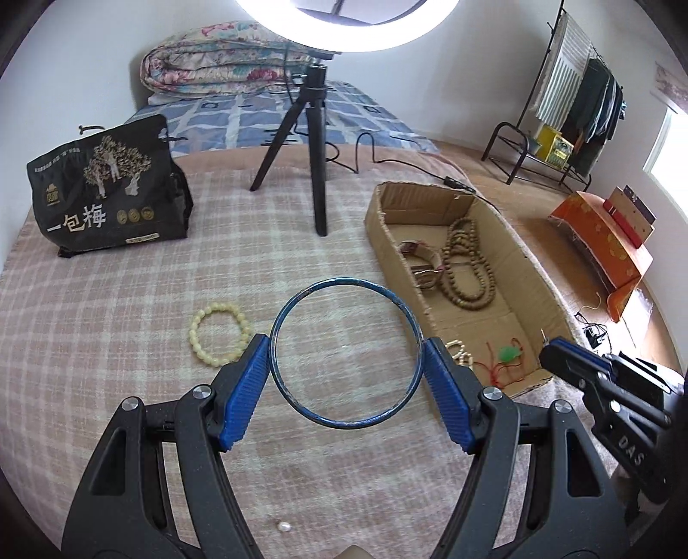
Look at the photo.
(1) How far back from the lens is point (394, 109)?
Solution: The image puts point (394, 109) at a depth of 1.499 m.
(2) So how far away from us is point (288, 370) in this picture?
Solution: The range from the camera to point (288, 370) is 0.204 m.
(3) In the actual world, point (247, 71) is how far from the plaid blanket located at (129, 310)?
Solution: The straight-line distance between point (247, 71) and the plaid blanket located at (129, 310) is 0.971 m.
(4) From the camera's point of view, which is nearer: point (247, 71) or the plaid blanket located at (129, 310)?
Solution: Between point (247, 71) and the plaid blanket located at (129, 310), the one that comes first in depth is the plaid blanket located at (129, 310).
(5) Which is farther from the spot the photo was taken from, point (244, 253) or point (515, 168)?
Solution: Of point (244, 253) and point (515, 168), the camera is farther from point (515, 168).
(6) Relative to the camera, is point (434, 65) nearer than point (419, 423)?
Solution: no
